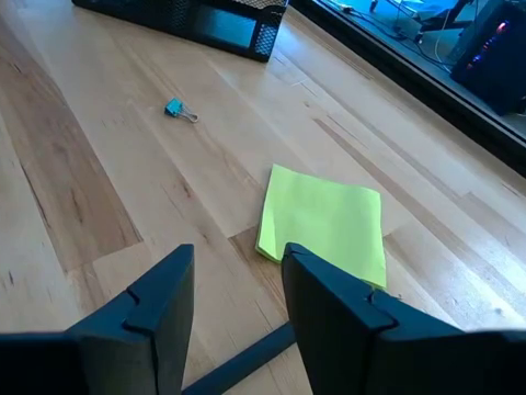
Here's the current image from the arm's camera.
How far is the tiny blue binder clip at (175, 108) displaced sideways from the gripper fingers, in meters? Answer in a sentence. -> For the fingers to line up with the tiny blue binder clip at (175, 108), the hand should shift 0.037 meters to the left.
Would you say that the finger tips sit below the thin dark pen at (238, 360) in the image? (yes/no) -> No.
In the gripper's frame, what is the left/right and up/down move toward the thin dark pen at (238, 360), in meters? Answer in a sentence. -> The sideways and vertical offset from the gripper's axis to the thin dark pen at (238, 360) is 0.002 meters to the right and 0.071 meters down.
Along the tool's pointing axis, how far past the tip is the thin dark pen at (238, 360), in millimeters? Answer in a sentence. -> The fingertips would come level with the thin dark pen at (238, 360) after a forward move of 31 millimeters.
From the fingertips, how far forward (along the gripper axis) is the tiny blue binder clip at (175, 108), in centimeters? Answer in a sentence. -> Along where the gripper points, the separation between its tips and the tiny blue binder clip at (175, 108) is 18.0 centimeters.
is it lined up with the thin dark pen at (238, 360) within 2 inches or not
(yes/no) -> no
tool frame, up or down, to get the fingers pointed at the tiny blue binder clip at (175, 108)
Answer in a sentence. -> In gripper coordinates, the vertical direction toward the tiny blue binder clip at (175, 108) is up.
